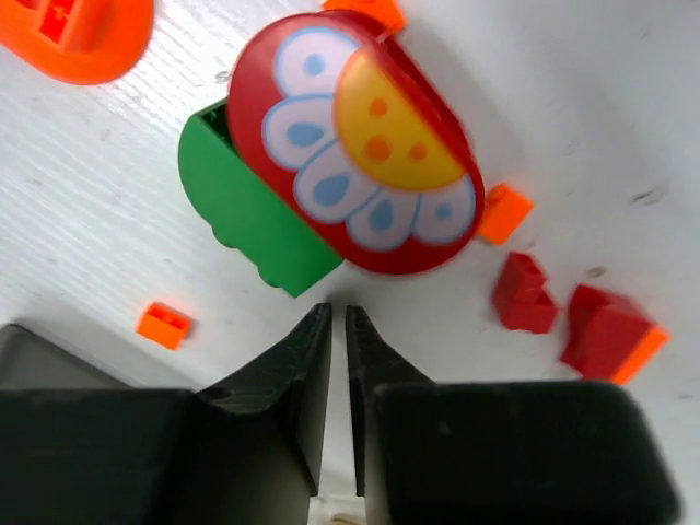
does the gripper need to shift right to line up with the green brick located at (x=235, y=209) No
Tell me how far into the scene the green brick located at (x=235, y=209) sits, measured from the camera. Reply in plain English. From where the picture was taken, the green brick located at (x=235, y=209) is about 10 centimetres away.
